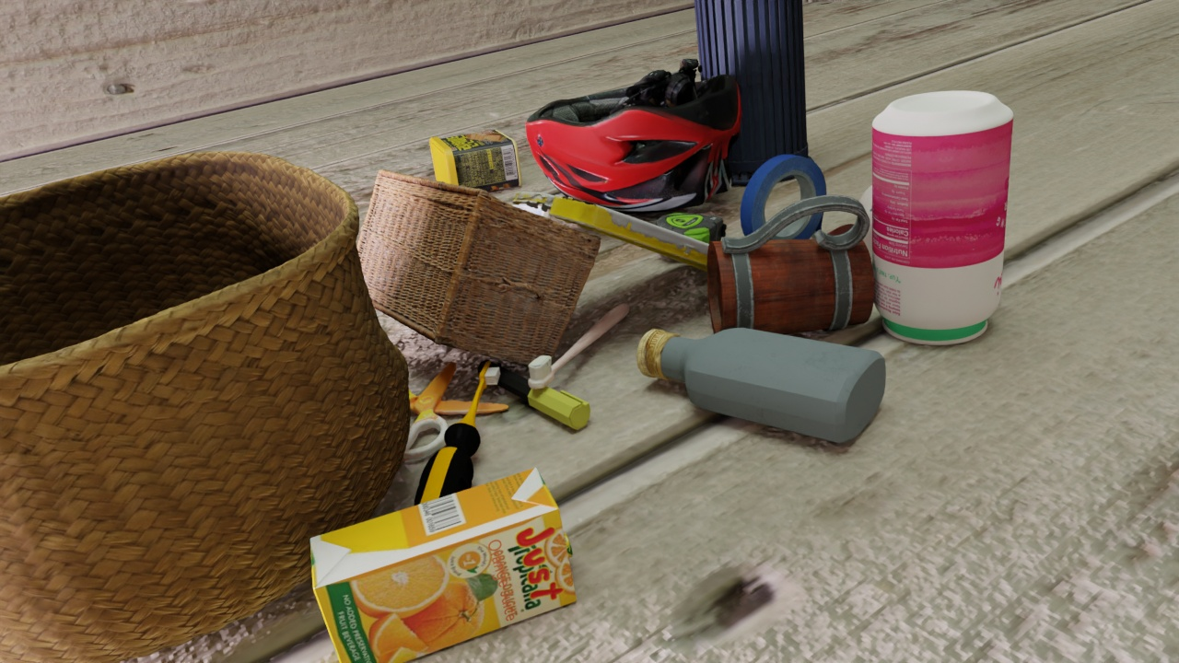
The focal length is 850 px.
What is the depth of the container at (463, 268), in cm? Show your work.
Edge pixels: (362, 225), (574, 311)
True size ≈ 18.6 cm
Size in the image = sqrt((574 - 362)^2 + (311 - 225)^2) = 229 px
Depth = focal length * true size / size in the image = 850 * 18.6 / 229 = 69.0 cm
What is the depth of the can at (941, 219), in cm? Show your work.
Edge pixels: (944, 91), (930, 345)
True size ≈ 18.1 cm
Size in the image = sqrt((944 - 930)^2 + (345 - 91)^2) = 254 px
Depth = focal length * true size / size in the image = 850 * 18.1 / 254 = 60.6 cm
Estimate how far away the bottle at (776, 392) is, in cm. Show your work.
Edge pixels: (637, 358), (881, 402)
True size ≈ 16.5 cm
Size in the image = sqrt((881 - 637)^2 + (402 - 358)^2) = 248 px
Depth = focal length * true size / size in the image = 850 * 16.5 / 248 = 56.6 cm
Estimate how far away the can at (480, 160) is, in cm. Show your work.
Edge pixels: (432, 160), (518, 160)
True size ≈ 12.3 cm
Size in the image = 518 - 432 = 86 px
Depth = focal length * true size / size in the image = 850 * 12.3 / 86 = 121.6 cm
